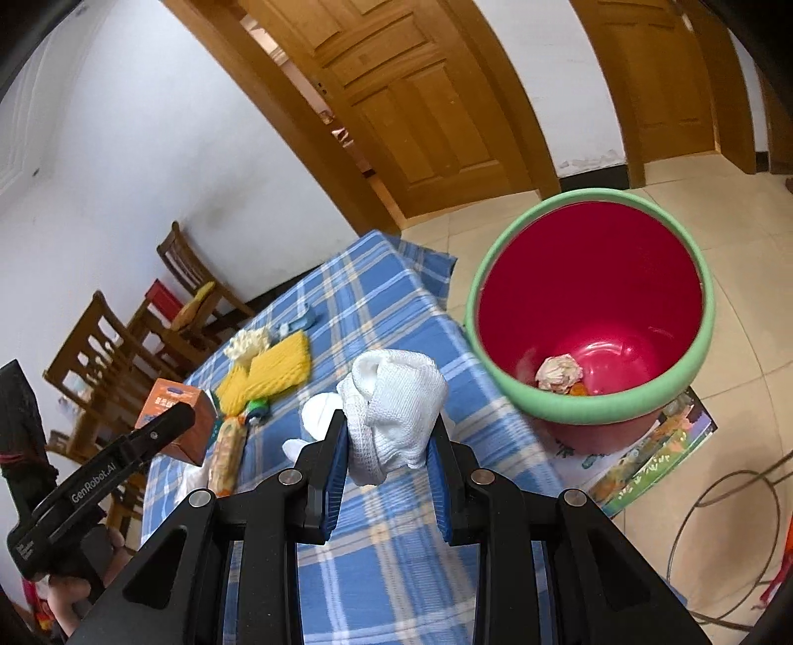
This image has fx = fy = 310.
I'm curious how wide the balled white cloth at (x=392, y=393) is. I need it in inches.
About 1.4 in
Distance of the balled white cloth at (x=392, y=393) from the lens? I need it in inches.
About 4.1 in
